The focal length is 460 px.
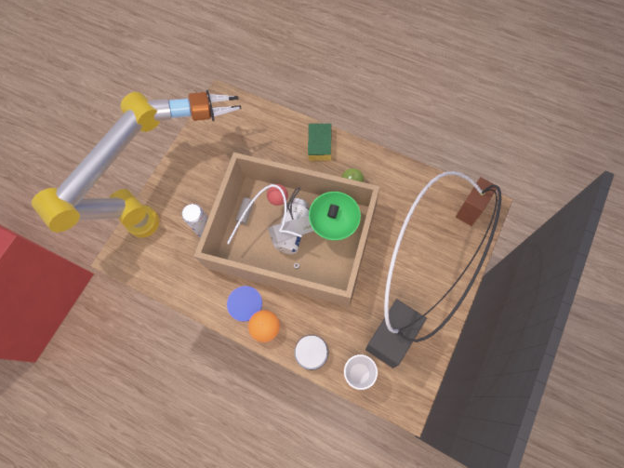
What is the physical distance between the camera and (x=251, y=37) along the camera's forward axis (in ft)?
8.364

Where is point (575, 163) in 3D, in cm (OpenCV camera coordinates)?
(126.0, -33.8, 217.9)

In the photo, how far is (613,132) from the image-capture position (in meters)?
2.219

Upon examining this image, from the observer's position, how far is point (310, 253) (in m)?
1.255

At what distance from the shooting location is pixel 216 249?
49.39 inches

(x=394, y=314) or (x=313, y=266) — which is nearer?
(x=394, y=314)

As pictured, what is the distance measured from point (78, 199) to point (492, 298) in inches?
50.63

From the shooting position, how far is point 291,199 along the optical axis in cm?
125.3

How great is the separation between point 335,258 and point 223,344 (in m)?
0.972

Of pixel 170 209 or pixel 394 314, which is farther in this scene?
pixel 170 209

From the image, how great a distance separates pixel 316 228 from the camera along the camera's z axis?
3.926 ft

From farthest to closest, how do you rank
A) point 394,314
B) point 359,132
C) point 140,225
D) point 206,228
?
1. point 359,132
2. point 140,225
3. point 206,228
4. point 394,314

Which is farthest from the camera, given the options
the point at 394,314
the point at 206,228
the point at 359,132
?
the point at 359,132

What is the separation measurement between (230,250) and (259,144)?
0.337 m

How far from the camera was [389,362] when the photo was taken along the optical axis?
42.51 inches

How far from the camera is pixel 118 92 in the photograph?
2483mm

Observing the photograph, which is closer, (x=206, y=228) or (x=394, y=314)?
(x=394, y=314)

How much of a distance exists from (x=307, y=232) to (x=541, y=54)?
1946 mm

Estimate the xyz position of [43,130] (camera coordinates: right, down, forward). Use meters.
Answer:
(-1.393, -0.535, 2.432)

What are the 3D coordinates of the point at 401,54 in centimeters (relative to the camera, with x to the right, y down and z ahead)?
(47.7, -95.6, 245.0)

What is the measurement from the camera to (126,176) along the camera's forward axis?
231.2cm

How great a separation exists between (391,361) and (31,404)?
67.43 inches

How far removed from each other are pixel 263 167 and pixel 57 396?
1.482 metres
